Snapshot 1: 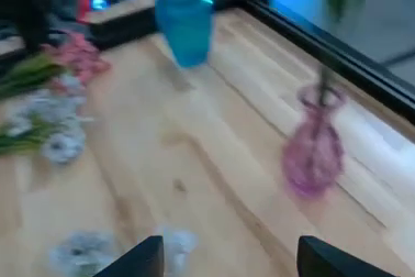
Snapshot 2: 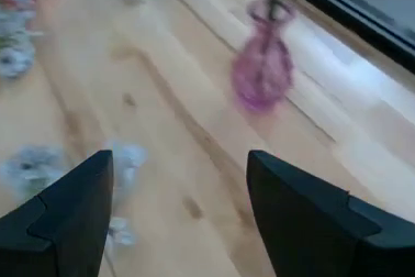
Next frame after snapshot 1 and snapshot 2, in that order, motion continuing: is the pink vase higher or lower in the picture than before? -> Higher.
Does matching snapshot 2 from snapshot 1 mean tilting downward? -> Yes.
